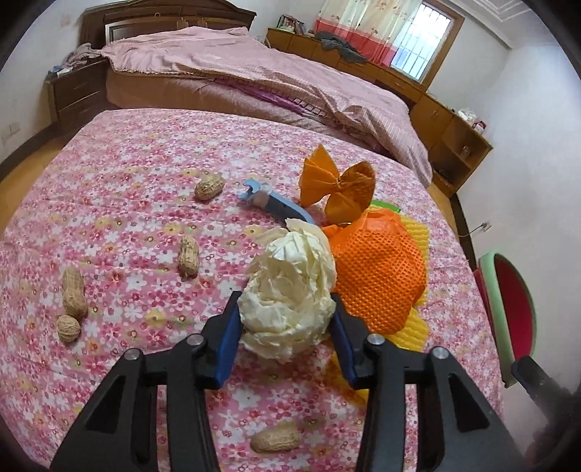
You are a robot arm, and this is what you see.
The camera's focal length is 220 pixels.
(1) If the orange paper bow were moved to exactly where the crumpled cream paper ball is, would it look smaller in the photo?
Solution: no
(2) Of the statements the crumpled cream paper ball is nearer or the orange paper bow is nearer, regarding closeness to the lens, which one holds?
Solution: the crumpled cream paper ball is nearer
